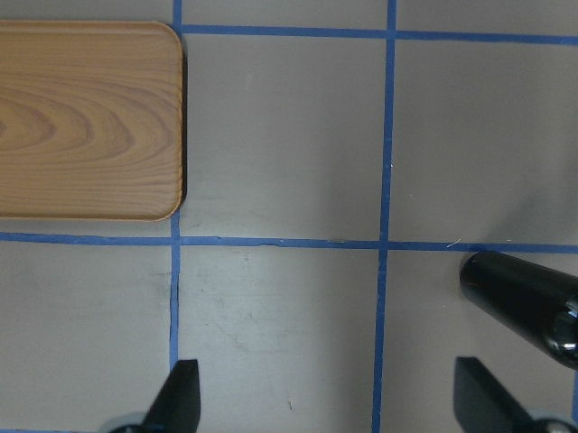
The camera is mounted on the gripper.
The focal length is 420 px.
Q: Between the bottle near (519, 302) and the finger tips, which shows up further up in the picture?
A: The bottle near (519, 302) is further up in the picture.
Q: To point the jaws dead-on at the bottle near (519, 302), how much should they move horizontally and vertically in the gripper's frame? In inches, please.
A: It's 7.3 in to the right and 1.4 in down.
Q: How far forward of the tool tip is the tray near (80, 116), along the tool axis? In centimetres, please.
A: The tray near (80, 116) is 32.9 cm ahead.
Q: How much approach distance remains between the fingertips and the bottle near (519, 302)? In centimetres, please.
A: 19.6 cm or so.
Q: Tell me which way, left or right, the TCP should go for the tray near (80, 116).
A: Easy: left.
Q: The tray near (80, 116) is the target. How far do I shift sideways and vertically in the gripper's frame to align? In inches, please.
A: The alignment correction needed for the tray near (80, 116) in the gripper frame is 9.9 in to the left and 5.5 in up.
